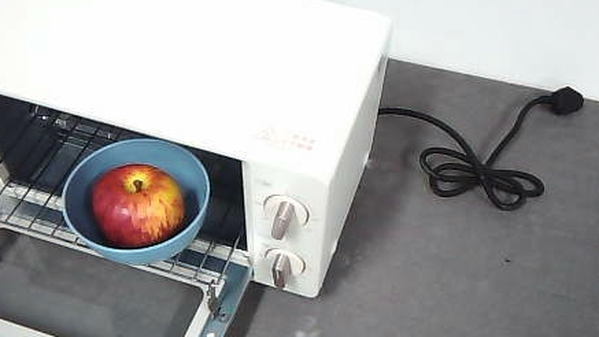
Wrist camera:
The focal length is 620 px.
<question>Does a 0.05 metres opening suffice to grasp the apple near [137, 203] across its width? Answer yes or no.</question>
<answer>no</answer>
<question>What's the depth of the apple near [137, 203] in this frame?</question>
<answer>49.5 centimetres</answer>
